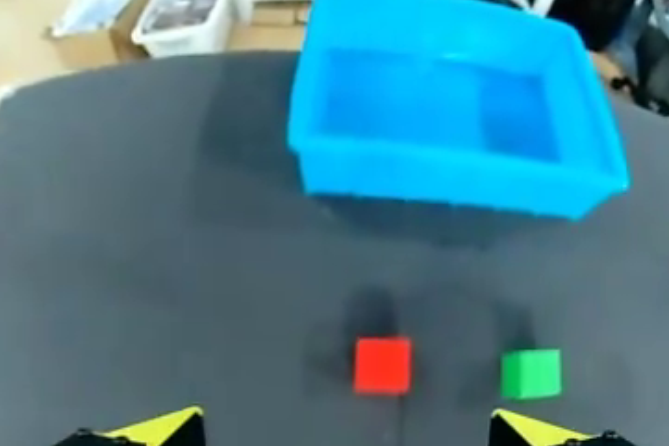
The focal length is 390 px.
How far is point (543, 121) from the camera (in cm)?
30.3
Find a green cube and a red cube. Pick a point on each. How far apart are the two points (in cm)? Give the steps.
Green cube: at (532, 371), depth ≈ 21.9 cm
Red cube: at (384, 363), depth ≈ 21.8 cm
Difference in the image plane ≈ 9.5 cm
Depth difference = 21.9 - 21.8 = 0.1 cm
Straight-line distance = sqrt(difference in the image plane^2 + depth difference^2) = sqrt(9.5^2 + 0.1^2) = 9.5 cm
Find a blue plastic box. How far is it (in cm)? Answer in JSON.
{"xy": [441, 173], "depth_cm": 23.4}
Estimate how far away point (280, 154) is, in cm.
28.7
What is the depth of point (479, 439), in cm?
23.4
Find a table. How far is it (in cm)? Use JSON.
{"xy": [110, 245], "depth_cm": 26.3}
